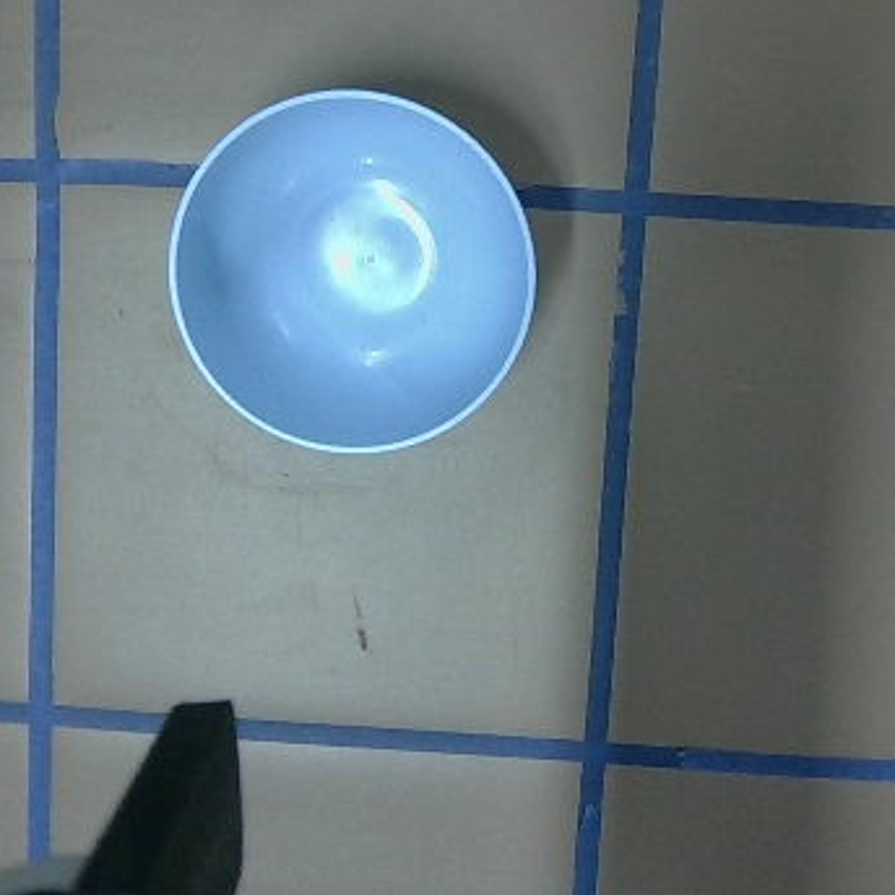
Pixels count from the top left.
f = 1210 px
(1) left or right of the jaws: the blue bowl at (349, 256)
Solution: left
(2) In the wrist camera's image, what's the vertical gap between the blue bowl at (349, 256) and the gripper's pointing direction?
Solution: up: 1.3 inches
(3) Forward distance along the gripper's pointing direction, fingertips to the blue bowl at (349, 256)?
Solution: about 13.3 inches
